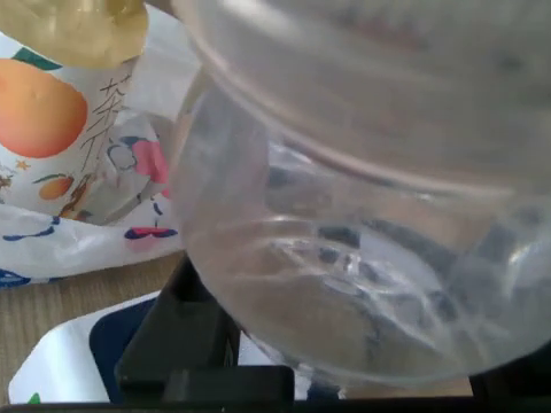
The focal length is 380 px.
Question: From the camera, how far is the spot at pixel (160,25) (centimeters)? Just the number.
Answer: 31.0

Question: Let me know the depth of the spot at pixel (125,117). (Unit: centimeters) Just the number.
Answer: 32.1

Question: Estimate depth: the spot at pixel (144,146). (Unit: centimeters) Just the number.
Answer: 31.6

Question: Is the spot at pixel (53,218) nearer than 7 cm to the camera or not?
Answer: No

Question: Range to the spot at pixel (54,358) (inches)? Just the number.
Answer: 5.5

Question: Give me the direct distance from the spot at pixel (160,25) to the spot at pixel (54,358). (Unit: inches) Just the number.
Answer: 10.5

